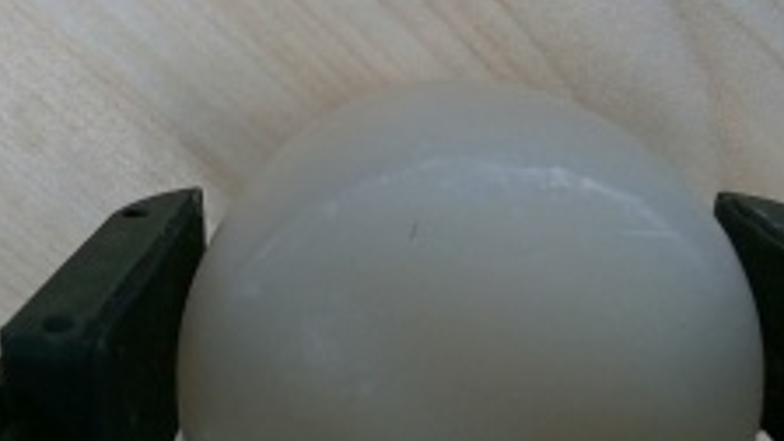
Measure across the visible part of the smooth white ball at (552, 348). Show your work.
Real size ≈ 6.1 cm
Edges: (183, 348), (757, 348)
Size in pixels = 757 − 183 = 574 px
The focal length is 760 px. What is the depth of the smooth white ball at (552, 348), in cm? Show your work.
Distance from the camera = focal length × real size / size in pixels = 760 × 6.1 / 574 = 8.1 cm
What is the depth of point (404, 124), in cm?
7.8
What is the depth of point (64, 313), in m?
0.07
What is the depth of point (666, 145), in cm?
12.7
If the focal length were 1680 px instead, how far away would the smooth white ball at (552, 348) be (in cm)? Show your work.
Distance from the camera = focal length × real size / size in pixels = 1680 × 6.1 / 574 = 17.9 cm
